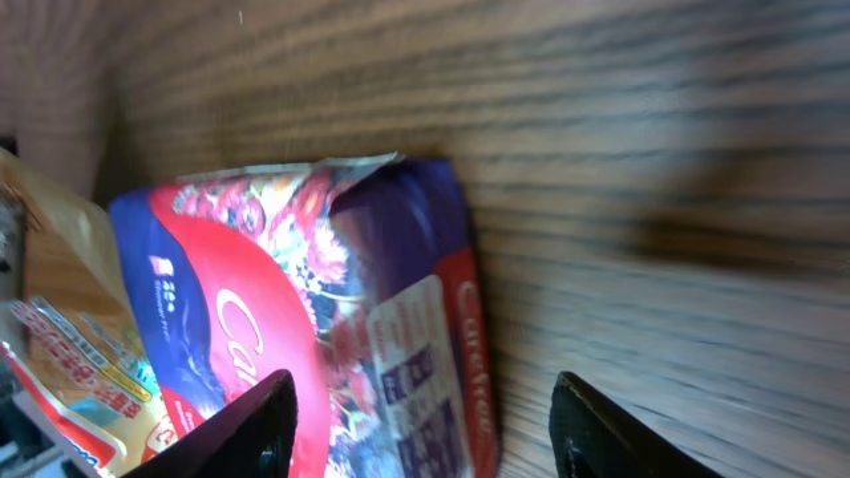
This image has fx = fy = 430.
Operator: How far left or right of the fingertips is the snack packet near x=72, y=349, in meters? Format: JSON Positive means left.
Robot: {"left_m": 0.163}
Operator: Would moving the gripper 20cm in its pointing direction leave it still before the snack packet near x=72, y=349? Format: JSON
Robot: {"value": false}
